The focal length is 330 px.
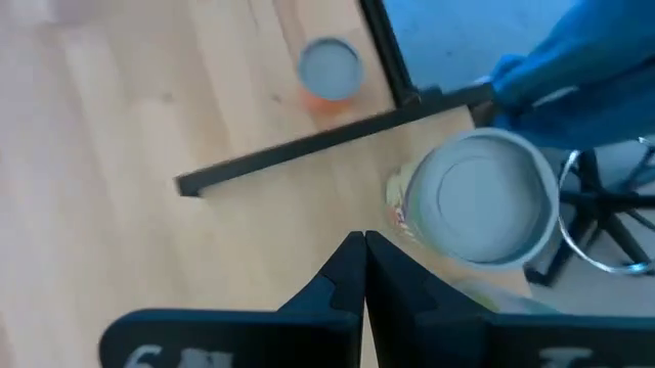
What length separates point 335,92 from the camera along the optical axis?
0.33 metres

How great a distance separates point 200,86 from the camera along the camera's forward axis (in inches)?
14.58

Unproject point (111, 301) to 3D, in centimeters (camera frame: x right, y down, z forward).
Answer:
(-23.4, 12.1, 35.1)

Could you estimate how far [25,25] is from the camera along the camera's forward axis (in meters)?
0.36

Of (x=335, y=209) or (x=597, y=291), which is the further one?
(x=597, y=291)

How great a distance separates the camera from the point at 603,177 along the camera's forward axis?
45.99 inches

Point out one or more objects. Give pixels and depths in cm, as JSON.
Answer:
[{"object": "orange-sided can", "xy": [330, 70], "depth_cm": 32.8}]

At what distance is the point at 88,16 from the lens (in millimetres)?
367

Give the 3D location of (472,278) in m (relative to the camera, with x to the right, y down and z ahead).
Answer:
(0.097, 0.062, 0.226)

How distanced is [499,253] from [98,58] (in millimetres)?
434

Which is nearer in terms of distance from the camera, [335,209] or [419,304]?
[419,304]

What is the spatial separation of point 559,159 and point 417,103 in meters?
1.23

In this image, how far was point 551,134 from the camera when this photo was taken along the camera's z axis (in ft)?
2.92

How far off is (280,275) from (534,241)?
0.15 metres

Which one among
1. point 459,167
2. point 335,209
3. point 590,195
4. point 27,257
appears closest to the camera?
point 459,167

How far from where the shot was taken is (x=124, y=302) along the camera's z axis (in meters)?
0.35

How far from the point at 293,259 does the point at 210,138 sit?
0.21 m

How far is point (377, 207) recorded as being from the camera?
227 mm
